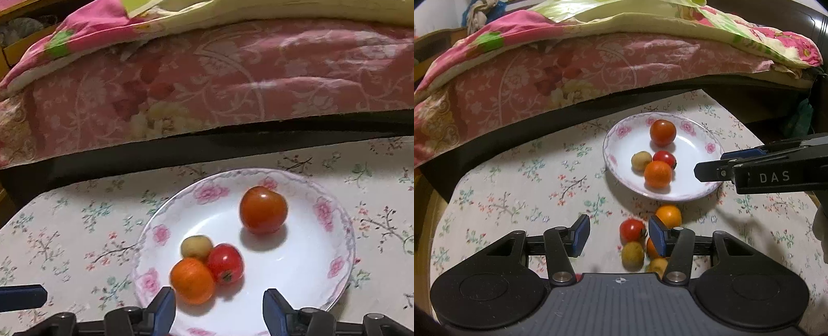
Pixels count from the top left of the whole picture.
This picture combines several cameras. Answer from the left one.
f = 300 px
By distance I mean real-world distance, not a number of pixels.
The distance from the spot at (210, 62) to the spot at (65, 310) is 0.29 m.
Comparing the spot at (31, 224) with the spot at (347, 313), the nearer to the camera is the spot at (347, 313).
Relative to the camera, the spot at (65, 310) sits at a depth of 0.25 m.
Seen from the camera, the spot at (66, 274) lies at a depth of 0.29 m.
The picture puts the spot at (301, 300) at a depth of 0.20 m.
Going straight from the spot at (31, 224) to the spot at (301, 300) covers 0.37 m.
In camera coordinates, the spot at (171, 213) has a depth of 0.29 m.
